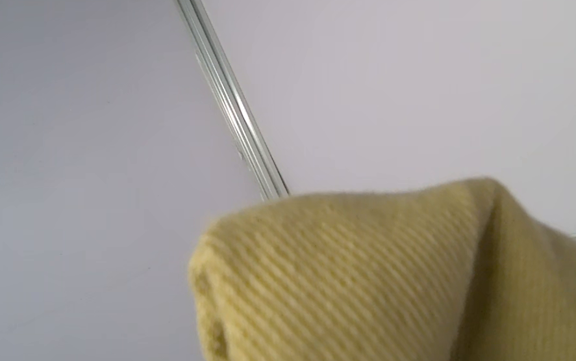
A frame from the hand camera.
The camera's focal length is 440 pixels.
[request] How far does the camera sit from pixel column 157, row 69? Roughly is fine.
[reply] About 28in
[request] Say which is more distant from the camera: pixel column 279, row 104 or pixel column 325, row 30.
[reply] Pixel column 279, row 104
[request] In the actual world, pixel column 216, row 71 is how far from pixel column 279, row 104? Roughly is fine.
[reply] About 5in
